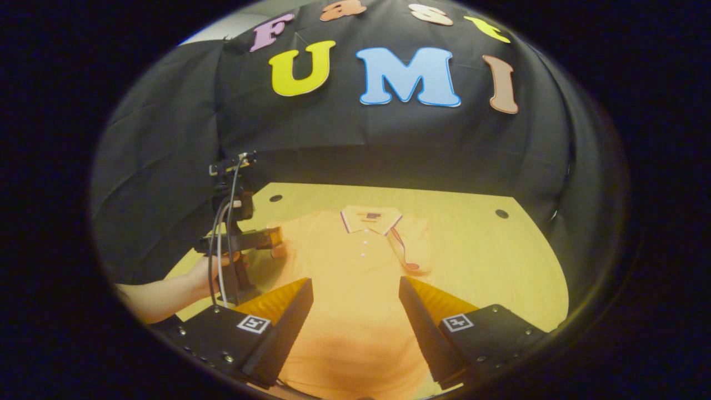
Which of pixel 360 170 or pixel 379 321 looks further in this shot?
pixel 360 170

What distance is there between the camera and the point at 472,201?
549 mm

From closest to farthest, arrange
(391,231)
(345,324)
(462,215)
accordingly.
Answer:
(345,324)
(391,231)
(462,215)

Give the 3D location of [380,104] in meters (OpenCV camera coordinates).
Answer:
(0.087, -0.405, 0.539)

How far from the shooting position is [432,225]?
46.0 cm

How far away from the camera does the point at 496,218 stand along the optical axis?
17.69 inches

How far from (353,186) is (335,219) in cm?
23.3

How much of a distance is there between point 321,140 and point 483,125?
634mm

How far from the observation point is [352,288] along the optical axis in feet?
1.00

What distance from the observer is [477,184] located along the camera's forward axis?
58.8 cm

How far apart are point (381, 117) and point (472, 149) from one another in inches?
14.33

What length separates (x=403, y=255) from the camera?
34.8 cm

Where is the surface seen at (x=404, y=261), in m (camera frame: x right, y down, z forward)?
(0.097, 0.131, 0.336)

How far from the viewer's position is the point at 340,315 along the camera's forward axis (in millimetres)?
252

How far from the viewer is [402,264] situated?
339 mm

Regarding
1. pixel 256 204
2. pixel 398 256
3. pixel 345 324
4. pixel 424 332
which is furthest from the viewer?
pixel 256 204

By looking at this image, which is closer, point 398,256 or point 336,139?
point 398,256

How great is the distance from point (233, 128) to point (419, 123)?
0.88 m

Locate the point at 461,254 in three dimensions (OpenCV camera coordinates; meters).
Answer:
(0.250, 0.133, 0.354)

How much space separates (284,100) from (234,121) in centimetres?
32.5

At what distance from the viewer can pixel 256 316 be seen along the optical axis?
74mm

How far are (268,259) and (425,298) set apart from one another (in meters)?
0.38

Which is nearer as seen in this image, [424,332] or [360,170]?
[424,332]
